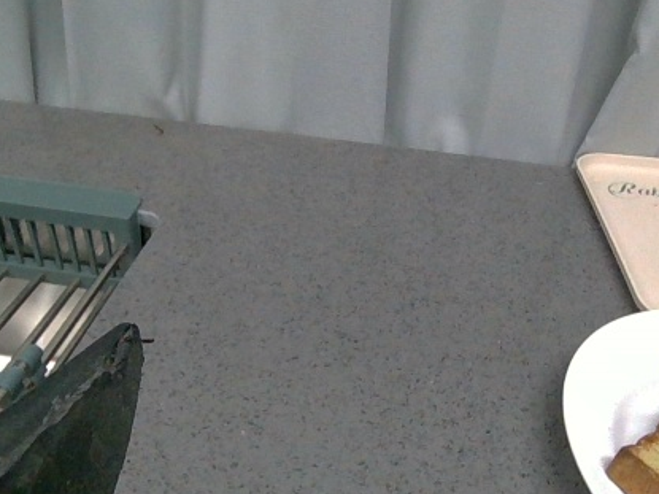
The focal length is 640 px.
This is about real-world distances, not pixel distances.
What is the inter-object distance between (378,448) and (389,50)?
0.42 m

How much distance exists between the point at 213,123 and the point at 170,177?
0.386 ft

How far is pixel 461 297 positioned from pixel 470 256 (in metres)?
0.06

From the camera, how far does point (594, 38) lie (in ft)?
1.98

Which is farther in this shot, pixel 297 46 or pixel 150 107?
pixel 150 107

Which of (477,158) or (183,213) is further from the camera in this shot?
(477,158)

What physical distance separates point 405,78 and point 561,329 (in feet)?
1.03

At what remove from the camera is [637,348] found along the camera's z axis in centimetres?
40.3

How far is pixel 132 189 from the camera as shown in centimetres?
59.1

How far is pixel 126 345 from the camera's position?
9.2cm

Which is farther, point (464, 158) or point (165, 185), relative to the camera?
point (464, 158)

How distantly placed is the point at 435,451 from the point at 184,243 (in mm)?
271

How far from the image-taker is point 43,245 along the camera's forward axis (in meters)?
0.55

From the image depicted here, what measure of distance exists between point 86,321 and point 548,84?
18.86 inches

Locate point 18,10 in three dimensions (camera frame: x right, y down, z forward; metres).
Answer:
(-0.331, -0.252, 0.667)

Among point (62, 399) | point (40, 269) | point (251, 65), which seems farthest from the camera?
point (251, 65)

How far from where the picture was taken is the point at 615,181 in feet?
2.14

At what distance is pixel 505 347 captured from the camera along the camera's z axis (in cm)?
43.8

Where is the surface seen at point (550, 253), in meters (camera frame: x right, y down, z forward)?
(0.189, 0.005, 0.540)

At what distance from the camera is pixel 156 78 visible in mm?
690

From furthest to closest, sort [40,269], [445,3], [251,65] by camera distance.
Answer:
[251,65] > [445,3] > [40,269]

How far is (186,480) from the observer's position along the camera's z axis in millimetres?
340

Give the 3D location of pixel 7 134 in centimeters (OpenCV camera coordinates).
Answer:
(-34.2, -12.0, 67.1)
